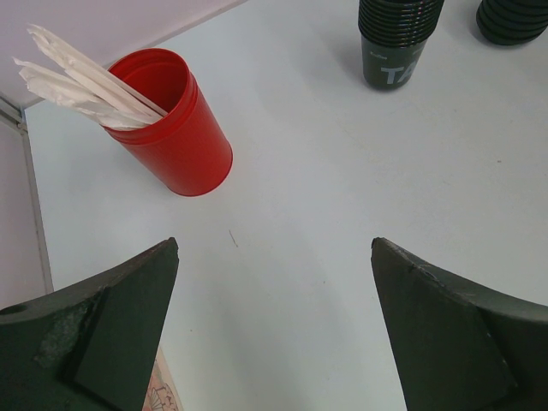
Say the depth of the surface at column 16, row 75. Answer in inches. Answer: 21.7 inches
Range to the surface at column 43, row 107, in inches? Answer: 22.4 inches
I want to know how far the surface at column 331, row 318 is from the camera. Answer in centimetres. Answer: 37.1 centimetres
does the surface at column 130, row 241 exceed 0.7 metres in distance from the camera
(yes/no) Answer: No
